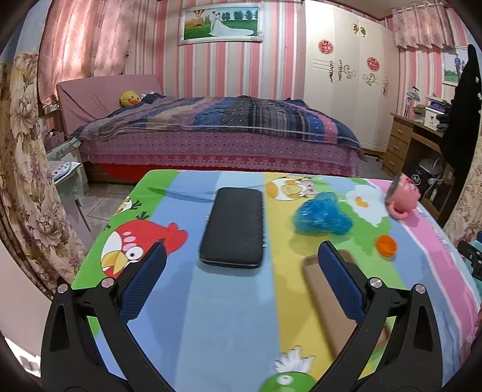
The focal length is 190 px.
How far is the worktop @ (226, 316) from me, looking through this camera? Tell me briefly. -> Approximately 15.8 centimetres.
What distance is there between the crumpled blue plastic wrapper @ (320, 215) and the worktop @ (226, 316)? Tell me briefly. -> Approximately 17.4 centimetres.
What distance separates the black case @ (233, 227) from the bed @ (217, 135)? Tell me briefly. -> Best guess: 84.2 centimetres.
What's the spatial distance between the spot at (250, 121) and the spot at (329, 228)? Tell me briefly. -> roughly 87.2 centimetres
